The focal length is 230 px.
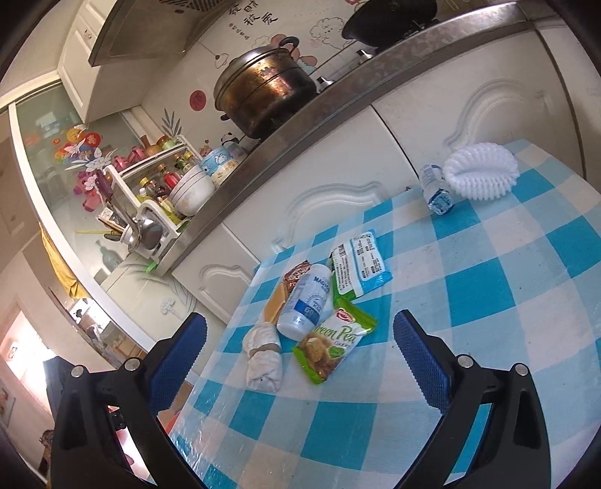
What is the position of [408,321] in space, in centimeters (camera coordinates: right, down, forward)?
(4.9, 3.3, 9.5)

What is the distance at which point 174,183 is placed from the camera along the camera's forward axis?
695 mm

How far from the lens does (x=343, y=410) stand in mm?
149

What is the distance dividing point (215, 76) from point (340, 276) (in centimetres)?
101.3

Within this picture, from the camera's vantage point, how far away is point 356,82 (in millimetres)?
263

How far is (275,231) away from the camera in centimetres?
50.4

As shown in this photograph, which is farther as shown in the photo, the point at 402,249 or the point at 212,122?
the point at 212,122

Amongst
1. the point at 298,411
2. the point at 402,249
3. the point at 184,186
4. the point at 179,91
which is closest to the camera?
the point at 298,411

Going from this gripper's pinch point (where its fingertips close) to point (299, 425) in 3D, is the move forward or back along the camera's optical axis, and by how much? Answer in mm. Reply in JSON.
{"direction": "forward", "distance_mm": 30}

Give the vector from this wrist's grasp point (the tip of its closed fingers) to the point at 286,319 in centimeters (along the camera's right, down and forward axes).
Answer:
(-1.8, 3.7, 10.7)

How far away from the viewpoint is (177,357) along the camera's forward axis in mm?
76

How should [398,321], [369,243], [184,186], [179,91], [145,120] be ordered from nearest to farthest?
[398,321], [369,243], [184,186], [179,91], [145,120]

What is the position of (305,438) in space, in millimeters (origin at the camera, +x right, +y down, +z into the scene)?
(2, 157, 145)

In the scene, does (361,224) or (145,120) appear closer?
(361,224)

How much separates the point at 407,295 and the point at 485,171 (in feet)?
0.526

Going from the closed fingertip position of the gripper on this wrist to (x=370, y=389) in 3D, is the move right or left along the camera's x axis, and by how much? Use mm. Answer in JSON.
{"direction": "right", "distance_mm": 52}

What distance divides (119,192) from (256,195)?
51.6 cm

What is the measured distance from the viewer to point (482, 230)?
18.3 cm

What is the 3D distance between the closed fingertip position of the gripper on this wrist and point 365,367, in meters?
0.092

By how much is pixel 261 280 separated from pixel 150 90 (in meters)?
1.230

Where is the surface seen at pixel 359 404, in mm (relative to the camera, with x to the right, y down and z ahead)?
(44, 120, 146)

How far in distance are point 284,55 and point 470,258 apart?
62.4cm

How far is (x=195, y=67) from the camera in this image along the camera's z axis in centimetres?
73.0

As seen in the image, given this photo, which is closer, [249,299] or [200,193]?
[249,299]

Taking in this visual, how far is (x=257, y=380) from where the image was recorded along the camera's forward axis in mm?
198

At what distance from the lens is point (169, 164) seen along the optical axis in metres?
0.747

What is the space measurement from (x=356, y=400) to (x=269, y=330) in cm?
14.3
